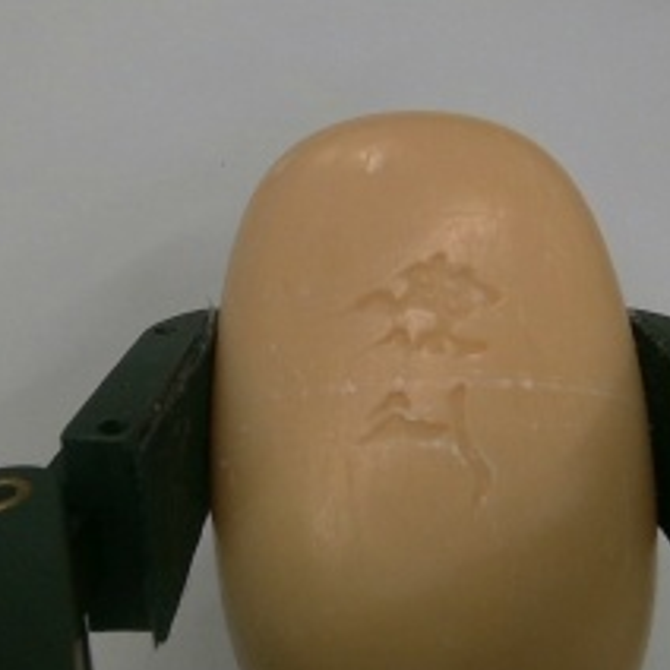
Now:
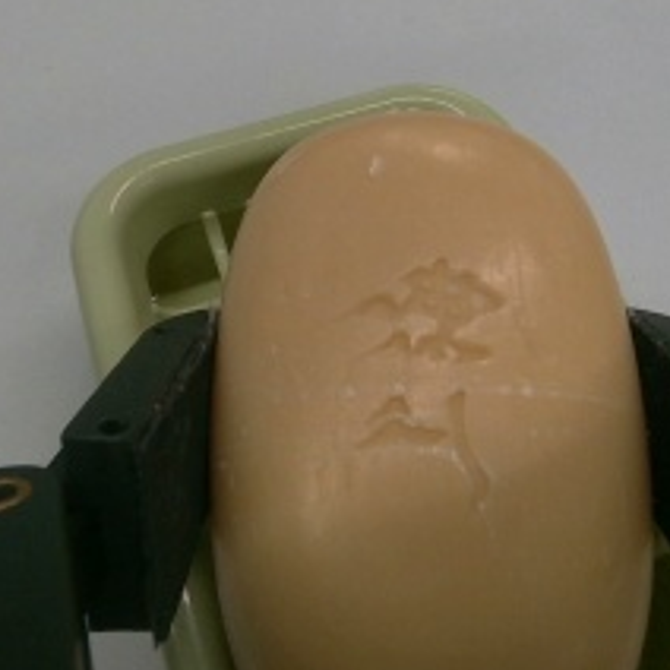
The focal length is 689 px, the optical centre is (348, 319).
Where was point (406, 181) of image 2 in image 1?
moved
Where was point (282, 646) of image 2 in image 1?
moved
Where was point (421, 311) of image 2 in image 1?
moved
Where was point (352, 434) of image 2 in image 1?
moved
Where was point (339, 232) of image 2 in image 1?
moved
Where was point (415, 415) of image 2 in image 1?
moved
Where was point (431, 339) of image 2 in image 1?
moved
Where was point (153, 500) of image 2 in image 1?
on the gripper
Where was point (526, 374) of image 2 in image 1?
moved
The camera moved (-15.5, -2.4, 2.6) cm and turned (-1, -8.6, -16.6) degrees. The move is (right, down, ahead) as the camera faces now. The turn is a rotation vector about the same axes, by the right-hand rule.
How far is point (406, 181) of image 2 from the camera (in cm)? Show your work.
Same point in image 1: it moved, so can't triangulate
Estimated depth ≈ 8.6 cm
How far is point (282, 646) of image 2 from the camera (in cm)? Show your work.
Same point in image 1: it moved, so can't triangulate
Estimated depth ≈ 7.2 cm
